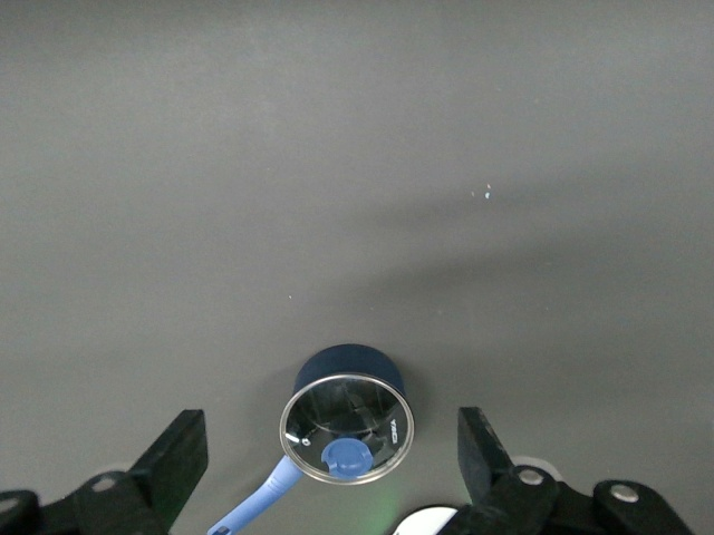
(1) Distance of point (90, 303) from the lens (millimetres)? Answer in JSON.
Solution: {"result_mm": 576}
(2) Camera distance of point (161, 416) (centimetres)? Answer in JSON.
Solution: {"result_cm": 63.7}
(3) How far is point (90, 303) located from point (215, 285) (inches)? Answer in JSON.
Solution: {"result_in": 6.8}
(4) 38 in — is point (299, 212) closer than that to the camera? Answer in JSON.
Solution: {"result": true}
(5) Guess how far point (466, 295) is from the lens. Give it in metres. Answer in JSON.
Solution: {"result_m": 0.582}
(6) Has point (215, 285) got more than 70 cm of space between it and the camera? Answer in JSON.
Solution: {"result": false}
